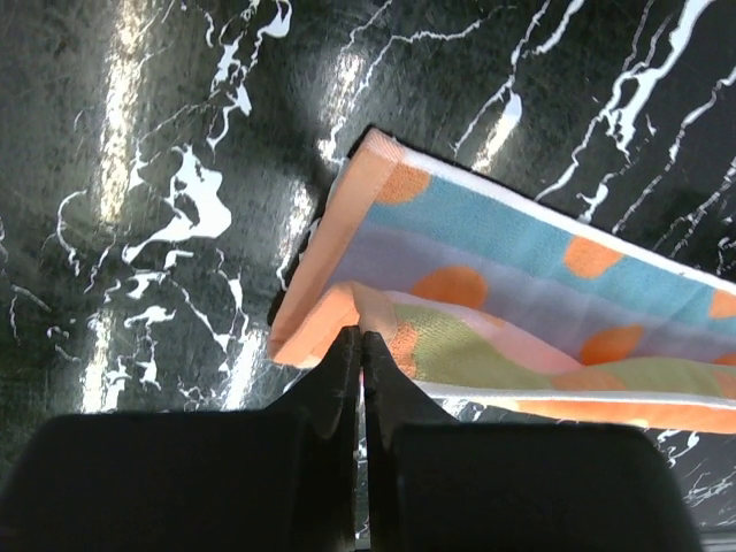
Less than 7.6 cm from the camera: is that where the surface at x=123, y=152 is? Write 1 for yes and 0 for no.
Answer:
0
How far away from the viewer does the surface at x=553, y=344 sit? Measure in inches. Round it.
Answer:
11
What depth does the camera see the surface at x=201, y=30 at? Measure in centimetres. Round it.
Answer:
14
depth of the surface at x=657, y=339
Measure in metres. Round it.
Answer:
0.30
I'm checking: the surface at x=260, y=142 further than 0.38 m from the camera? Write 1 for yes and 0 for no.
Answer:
0
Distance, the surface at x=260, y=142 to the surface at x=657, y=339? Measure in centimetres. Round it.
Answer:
28
